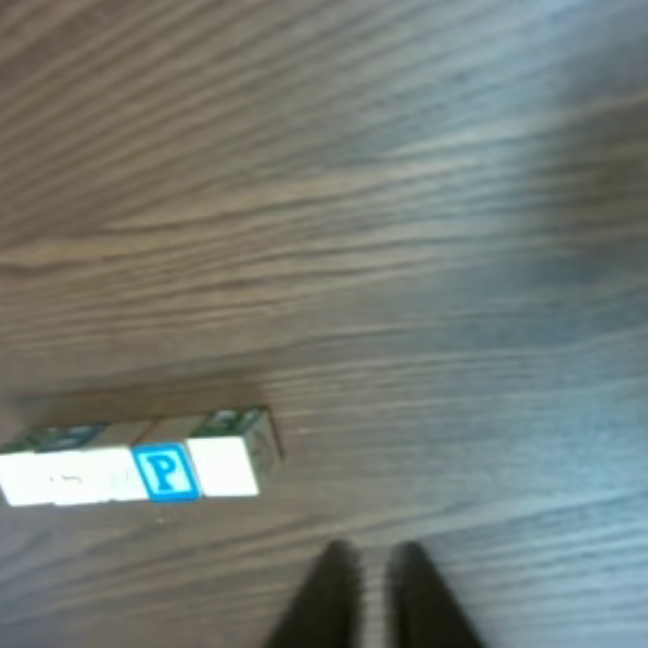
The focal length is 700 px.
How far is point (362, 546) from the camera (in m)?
0.347
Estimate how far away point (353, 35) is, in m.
0.263
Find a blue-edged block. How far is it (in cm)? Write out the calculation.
Location: (165, 465)
Endpoints: (156, 443), (176, 502)
Span in the image = sqrt((176 - 156)^2 + (502 - 443)^2) = 62 px
Real span ≈ 3.1 cm
Depth = focal length * real span / span in the image = 700 * 3.1 / 62 = 35.0 cm
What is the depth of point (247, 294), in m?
0.315
